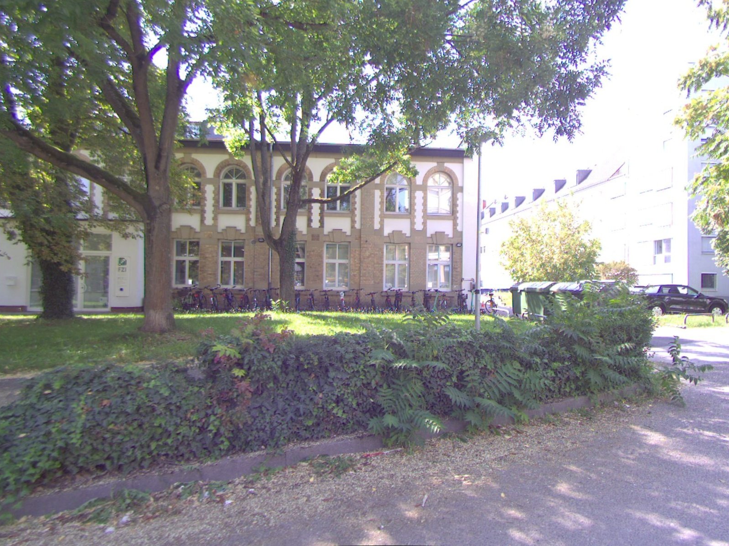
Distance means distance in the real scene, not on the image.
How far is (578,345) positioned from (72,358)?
7.00 m

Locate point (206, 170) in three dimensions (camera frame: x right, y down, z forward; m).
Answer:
(-7.42, -4.66, 21.64)

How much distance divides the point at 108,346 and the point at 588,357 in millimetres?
7429

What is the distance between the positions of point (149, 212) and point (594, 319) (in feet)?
25.7

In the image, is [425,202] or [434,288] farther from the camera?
[425,202]

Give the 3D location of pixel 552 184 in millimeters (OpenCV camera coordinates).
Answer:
(25643, -11673, 59751)

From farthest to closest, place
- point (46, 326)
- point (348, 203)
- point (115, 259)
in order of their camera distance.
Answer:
point (348, 203) > point (115, 259) > point (46, 326)

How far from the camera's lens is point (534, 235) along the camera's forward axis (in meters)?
36.5

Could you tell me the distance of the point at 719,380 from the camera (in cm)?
664

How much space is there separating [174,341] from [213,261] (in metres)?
13.9

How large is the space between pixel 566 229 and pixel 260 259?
24638 mm

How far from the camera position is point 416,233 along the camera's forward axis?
21819 mm

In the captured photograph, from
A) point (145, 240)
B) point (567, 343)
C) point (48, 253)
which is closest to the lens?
point (567, 343)

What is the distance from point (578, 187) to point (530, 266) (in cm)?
2350

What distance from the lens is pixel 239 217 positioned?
21686mm

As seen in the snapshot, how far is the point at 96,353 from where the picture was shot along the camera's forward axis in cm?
703

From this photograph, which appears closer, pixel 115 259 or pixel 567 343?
pixel 567 343

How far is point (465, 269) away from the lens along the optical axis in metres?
21.7

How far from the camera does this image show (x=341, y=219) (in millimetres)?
21823

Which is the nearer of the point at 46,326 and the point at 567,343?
the point at 567,343

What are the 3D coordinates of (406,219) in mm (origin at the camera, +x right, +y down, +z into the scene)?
(2063, -2548, 21900)

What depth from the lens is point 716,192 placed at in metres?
12.0

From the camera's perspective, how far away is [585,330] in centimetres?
529
